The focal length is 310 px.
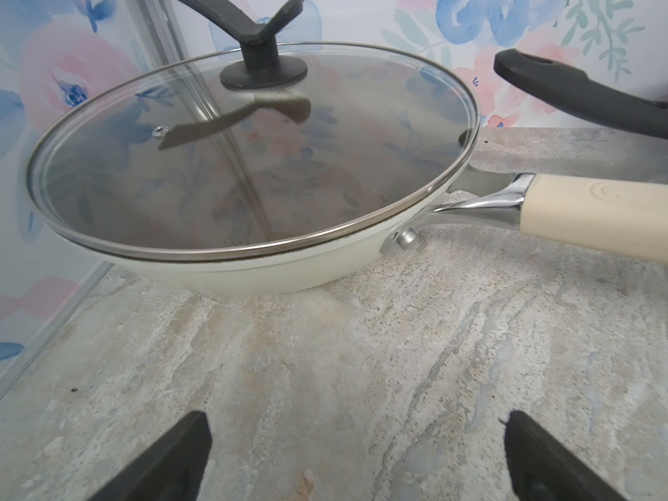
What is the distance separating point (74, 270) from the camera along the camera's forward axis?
1.065ft

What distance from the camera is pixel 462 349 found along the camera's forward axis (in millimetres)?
190

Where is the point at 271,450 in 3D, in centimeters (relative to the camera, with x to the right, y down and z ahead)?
(-3.2, 9.9, 16.7)

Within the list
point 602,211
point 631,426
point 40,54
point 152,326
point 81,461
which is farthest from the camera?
point 40,54

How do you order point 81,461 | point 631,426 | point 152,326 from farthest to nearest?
point 152,326 > point 81,461 > point 631,426

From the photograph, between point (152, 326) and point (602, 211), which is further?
point (152, 326)

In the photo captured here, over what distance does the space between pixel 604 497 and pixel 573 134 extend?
0.416 m

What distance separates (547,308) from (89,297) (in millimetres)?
338

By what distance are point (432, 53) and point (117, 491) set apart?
0.436m

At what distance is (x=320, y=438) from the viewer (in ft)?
0.551

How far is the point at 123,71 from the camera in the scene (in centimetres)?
36.9

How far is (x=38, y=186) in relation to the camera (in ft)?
0.610

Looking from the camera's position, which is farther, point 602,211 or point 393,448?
point 393,448

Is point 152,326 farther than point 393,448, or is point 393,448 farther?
point 152,326

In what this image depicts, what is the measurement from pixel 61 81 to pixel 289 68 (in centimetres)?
24.1

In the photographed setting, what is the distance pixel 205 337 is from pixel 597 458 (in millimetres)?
233

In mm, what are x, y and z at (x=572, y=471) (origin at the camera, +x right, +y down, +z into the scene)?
(52, 45, 64)

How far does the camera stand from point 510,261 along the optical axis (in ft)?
0.761

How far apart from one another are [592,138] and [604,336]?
270 mm

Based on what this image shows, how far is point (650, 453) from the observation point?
14.3 cm

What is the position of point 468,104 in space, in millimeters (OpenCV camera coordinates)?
(97, -98, 212)

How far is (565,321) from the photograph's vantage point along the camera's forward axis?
0.194 metres

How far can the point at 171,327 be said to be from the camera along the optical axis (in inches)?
8.92
